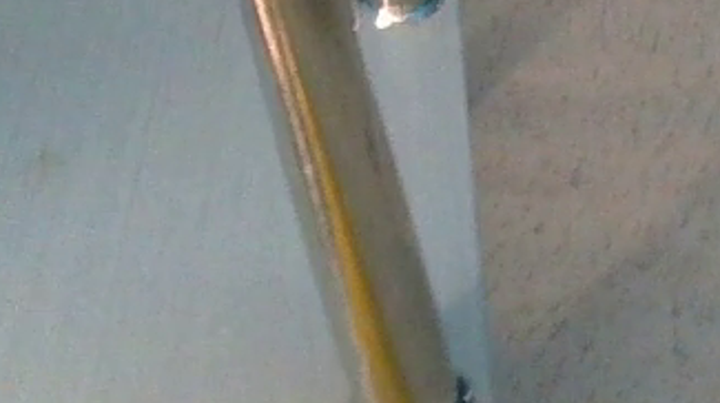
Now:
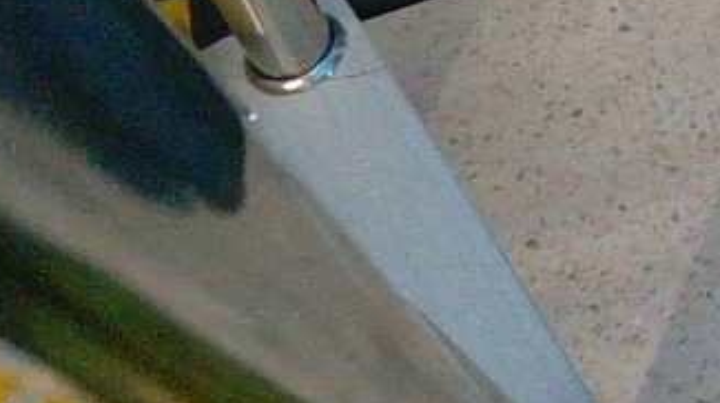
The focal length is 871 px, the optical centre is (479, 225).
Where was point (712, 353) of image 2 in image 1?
[591, 156]
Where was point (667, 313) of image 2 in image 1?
[569, 127]
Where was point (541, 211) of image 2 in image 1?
[502, 50]
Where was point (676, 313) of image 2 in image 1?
[575, 128]
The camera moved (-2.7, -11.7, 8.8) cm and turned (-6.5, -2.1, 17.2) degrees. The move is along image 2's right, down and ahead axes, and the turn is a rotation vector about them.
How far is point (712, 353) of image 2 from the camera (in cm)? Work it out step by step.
Same point in image 1: (591, 156)
Lens distortion: small
Without the rotation = (591, 156) rotated by (6.5, 2.1, -17.2) degrees = (584, 20)
Disparity in y = 20 - 353 = -333 px
Pixels from centre = 20 - 225 = -205 px
Depth = (focal length * move down - pixels from centre * move ahead) / disparity = (871 * (-11.7) - (-205) * 8.8) / (-333) = (-10190.7 - (-1804)) / (-333) = -8386.7 / (-333) = 25.2 cm
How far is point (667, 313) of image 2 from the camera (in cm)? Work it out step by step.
Same point in image 1: (569, 127)
Lens distortion: small
Without the rotation = (569, 127) rotated by (6.5, 2.1, -17.2) degrees = (554, -2)
Disparity in y = -2 - 313 = -315 px
Pixels from centre = -2 - 225 = -227 px
Depth = (focal length * move down - pixels from centre * move ahead) / disparity = (871 * (-11.7) - (-227) * 8.8) / (-315) = (-10190.7 - (-1997.6)) / (-315) = -8193.1 / (-315) = 26.0 cm
